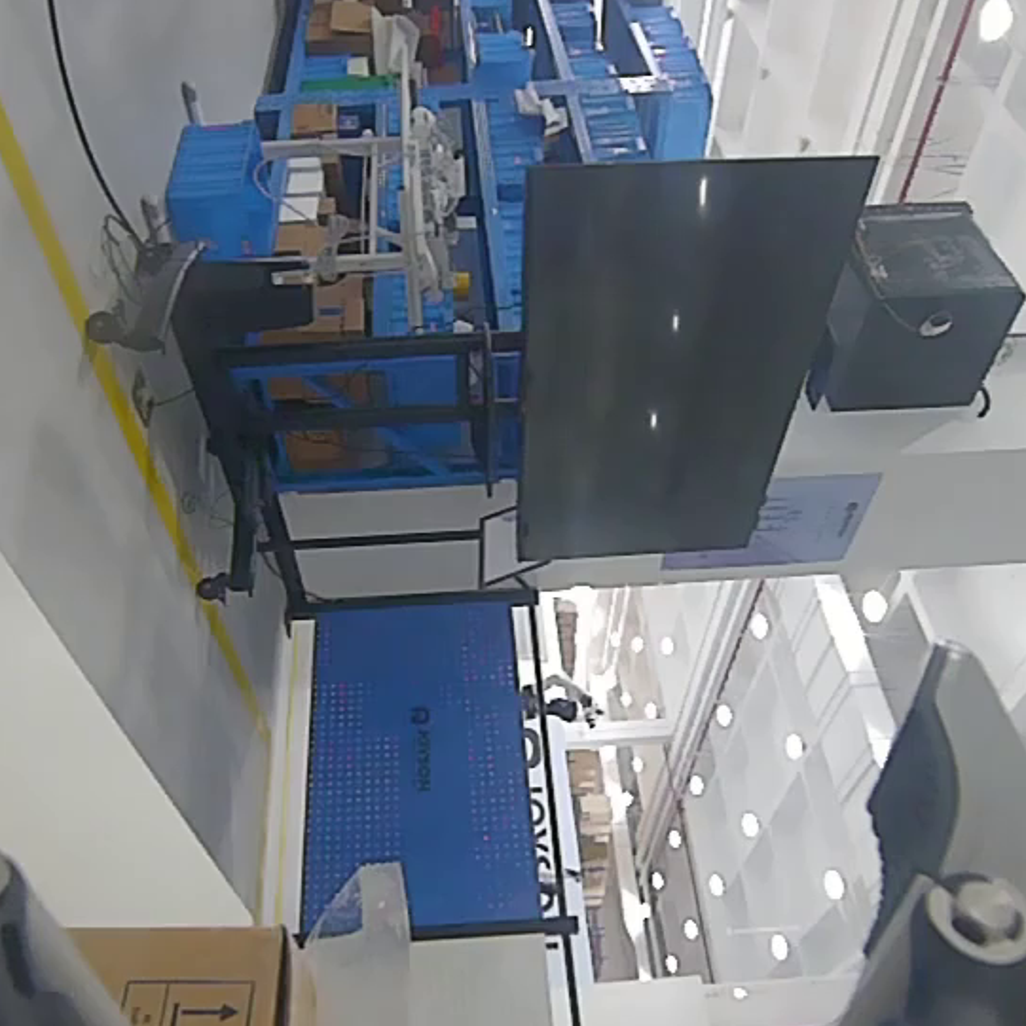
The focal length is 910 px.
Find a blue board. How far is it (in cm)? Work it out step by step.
Position in the image: (414, 712)
Edges: (307, 772), (523, 760)
Size in the image = √((523 - 307)² + (772 - 760)²) = 216 px
Actual size ≈ 85.9 cm
Distance = focal length · actual size / size in the image = 910 · 85.9 / 216 = 361.9 cm
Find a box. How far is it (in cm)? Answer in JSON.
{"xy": [203, 998], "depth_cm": 31.1}
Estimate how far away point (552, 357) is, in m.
2.41
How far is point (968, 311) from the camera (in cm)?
319.0
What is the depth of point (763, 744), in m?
5.96
